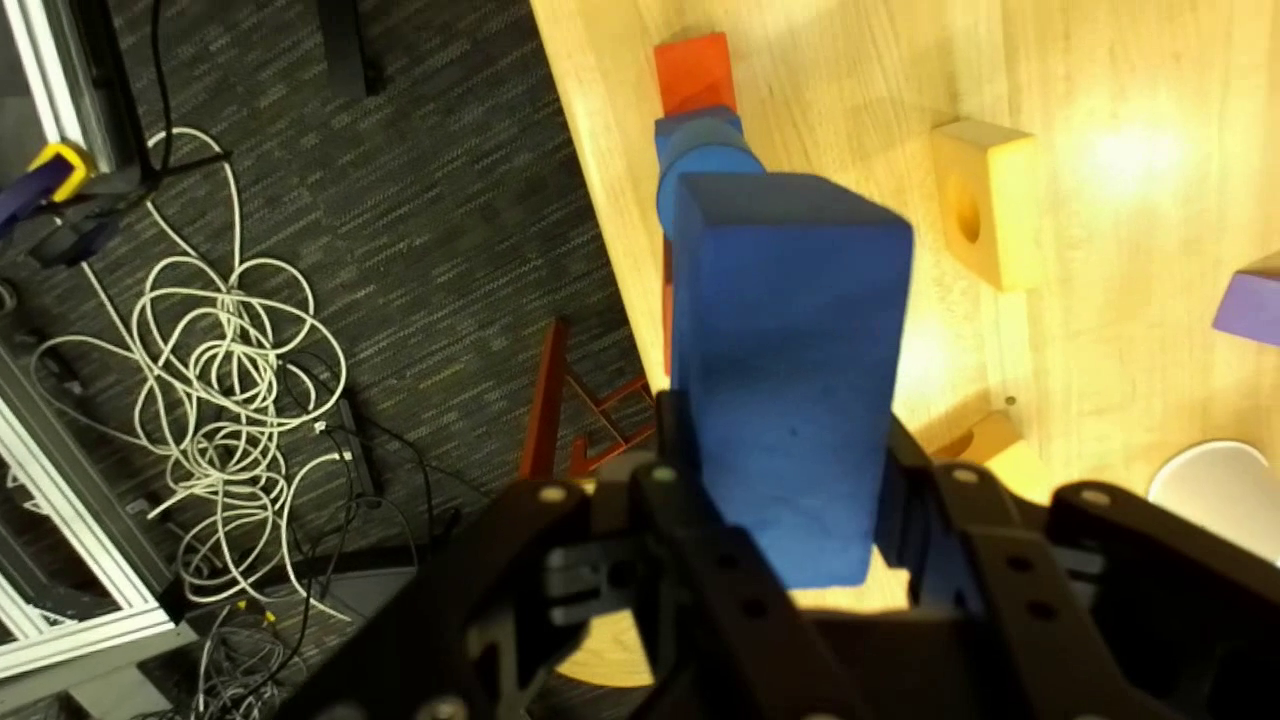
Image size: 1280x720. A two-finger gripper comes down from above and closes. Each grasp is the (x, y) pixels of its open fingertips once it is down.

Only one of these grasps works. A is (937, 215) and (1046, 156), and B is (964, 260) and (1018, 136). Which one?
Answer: A

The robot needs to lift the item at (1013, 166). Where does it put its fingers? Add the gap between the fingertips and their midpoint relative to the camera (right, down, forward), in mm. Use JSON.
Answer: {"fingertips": [[927, 224], [1055, 175]], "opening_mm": 67, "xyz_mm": [184, -84, 385]}

